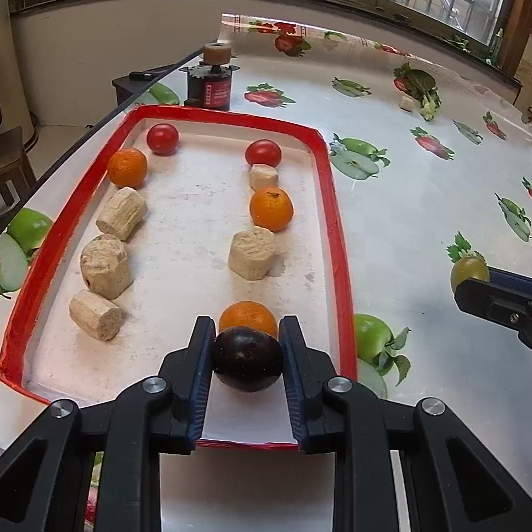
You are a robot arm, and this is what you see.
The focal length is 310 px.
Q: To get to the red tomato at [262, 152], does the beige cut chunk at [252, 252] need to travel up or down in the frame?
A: Up
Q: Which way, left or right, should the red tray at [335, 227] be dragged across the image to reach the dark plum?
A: Left
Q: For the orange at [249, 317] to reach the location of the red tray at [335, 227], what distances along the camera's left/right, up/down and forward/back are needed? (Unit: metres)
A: 0.067m right / 0.053m up / 0.063m forward
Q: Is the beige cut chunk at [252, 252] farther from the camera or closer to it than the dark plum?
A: Farther
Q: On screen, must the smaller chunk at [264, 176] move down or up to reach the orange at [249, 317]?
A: Down
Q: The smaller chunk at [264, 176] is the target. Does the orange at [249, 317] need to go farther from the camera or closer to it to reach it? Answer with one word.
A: Farther
